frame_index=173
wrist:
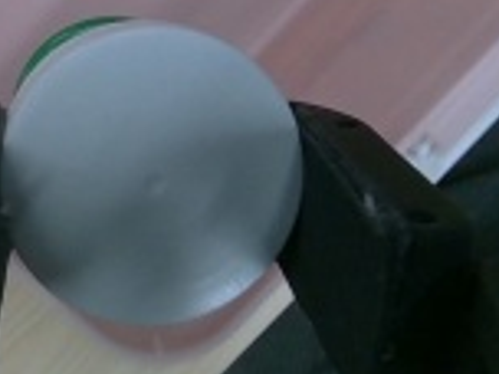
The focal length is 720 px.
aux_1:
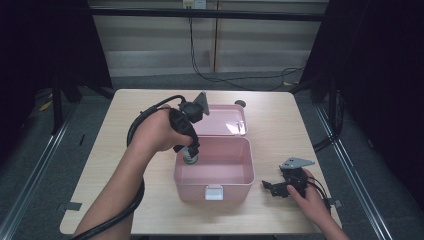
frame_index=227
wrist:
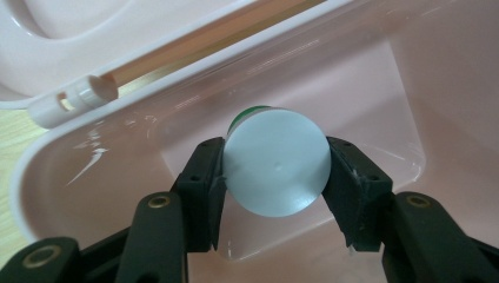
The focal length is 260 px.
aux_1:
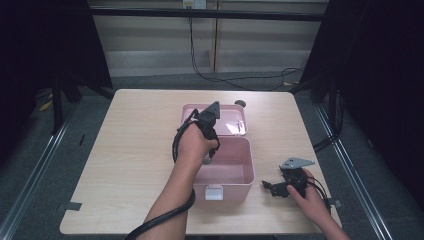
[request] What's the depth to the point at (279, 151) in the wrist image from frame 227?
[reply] 0.092 m or so.
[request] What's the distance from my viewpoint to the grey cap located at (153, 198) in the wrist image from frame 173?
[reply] It's 0.094 m away.
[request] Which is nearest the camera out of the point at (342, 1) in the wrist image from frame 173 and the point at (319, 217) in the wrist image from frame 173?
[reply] The nearer one is the point at (319, 217) in the wrist image from frame 173.
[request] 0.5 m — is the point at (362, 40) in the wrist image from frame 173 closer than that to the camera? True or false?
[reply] true
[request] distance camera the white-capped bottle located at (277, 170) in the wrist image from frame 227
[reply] 0.093 m from the camera.
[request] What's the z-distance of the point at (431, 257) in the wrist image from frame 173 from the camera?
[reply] Estimated at 0.079 m.
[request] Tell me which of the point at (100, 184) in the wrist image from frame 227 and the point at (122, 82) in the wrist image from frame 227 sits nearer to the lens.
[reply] The point at (122, 82) in the wrist image from frame 227, it seems.
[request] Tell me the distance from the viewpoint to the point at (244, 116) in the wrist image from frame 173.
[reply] 0.095 m, roughly.
